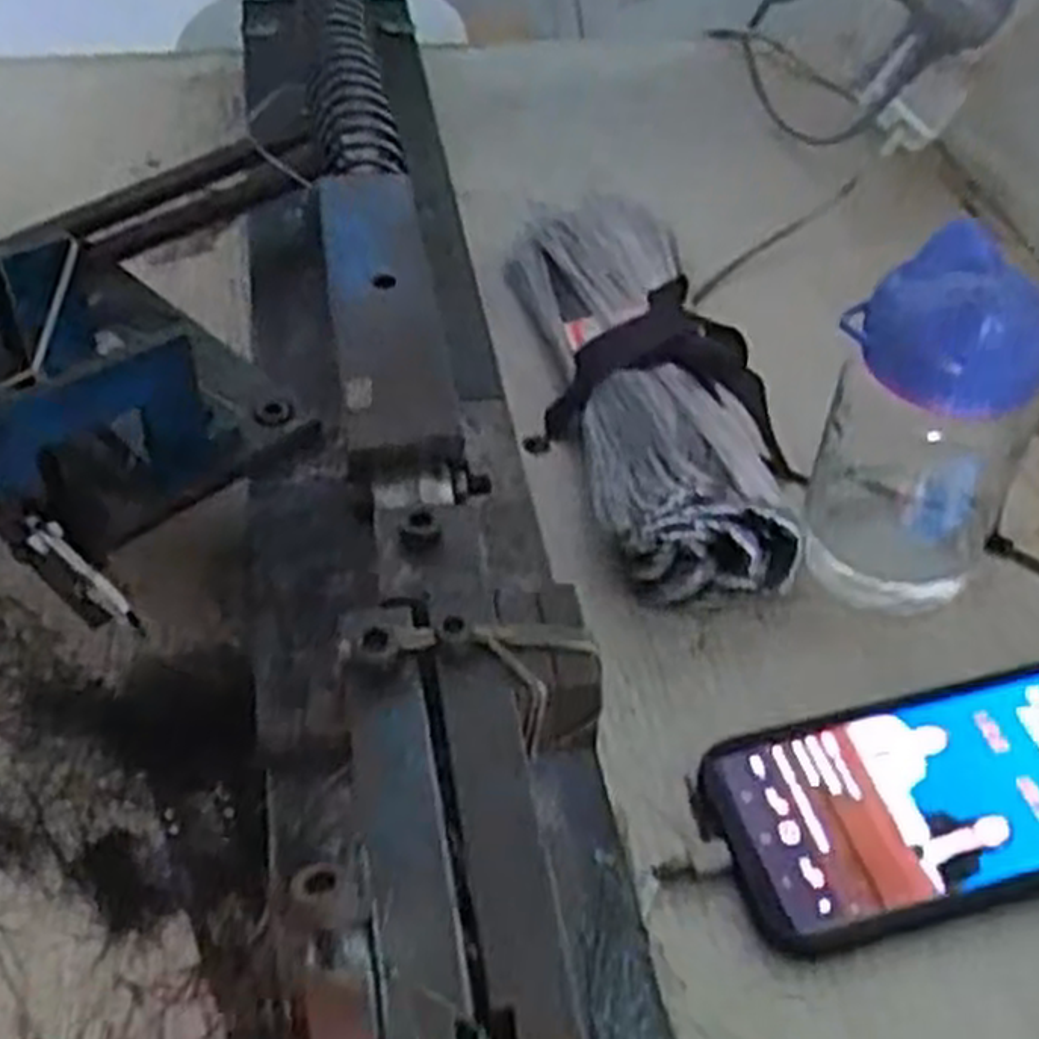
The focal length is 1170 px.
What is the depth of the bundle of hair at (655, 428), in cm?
52.8
